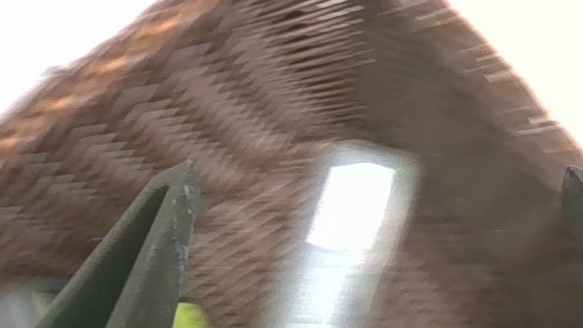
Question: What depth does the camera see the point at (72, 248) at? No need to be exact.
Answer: ~0.24 metres

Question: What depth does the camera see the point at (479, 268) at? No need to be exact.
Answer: ~0.23 metres

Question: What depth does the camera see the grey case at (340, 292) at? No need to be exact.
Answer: ~0.25 metres

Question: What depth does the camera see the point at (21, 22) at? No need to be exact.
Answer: ~0.36 metres

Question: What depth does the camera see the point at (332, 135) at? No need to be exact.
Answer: ~0.27 metres

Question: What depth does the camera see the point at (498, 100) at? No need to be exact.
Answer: ~0.15 metres

